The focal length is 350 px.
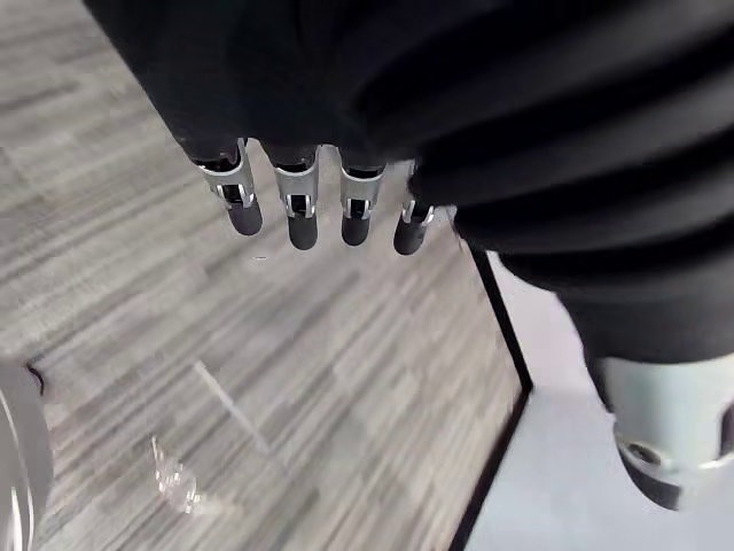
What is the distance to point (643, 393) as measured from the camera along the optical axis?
0.096 m

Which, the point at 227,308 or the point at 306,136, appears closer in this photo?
the point at 306,136

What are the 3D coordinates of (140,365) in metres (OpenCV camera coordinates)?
(-0.368, 0.123, 0.541)

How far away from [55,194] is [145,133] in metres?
0.159

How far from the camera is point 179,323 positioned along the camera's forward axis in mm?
579

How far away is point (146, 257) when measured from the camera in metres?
0.553

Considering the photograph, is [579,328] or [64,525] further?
[64,525]

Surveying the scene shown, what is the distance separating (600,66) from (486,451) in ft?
4.505

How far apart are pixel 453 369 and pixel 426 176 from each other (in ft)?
3.590

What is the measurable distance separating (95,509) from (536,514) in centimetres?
103.3

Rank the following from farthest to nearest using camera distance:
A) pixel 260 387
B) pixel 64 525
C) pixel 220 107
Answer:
pixel 260 387 → pixel 64 525 → pixel 220 107

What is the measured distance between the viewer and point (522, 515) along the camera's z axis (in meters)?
0.997

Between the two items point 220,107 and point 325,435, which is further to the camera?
point 325,435

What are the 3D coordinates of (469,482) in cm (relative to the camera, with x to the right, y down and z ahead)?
(30.4, 64.2, 114.1)

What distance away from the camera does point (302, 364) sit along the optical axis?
72.4cm

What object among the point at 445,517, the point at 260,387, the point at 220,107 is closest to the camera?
the point at 220,107

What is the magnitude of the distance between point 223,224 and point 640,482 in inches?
26.07

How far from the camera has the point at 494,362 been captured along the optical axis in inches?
51.10

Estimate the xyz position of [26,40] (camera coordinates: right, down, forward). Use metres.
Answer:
(-0.485, -0.340, 0.465)

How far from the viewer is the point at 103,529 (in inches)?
19.67

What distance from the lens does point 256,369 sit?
2.159 ft

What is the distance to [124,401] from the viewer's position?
52.5 centimetres

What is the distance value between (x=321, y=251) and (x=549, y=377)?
0.975m
